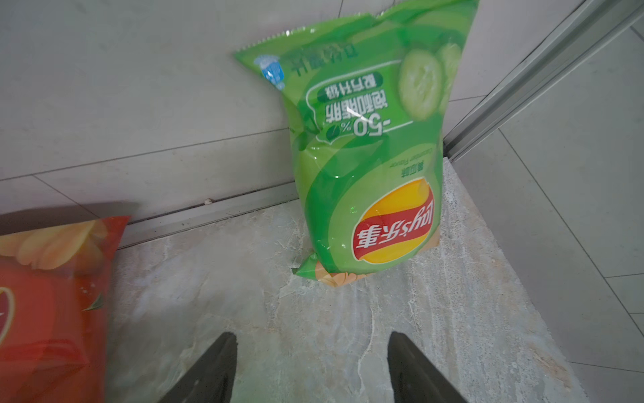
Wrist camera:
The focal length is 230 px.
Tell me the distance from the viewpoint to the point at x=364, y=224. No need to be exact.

16 cm

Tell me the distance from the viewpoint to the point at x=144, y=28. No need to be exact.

10 cm

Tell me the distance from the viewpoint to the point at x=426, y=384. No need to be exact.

7 cm

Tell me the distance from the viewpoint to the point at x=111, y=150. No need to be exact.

15 cm

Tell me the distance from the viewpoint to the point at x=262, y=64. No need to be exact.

12 cm

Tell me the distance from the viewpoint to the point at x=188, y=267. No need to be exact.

22 cm

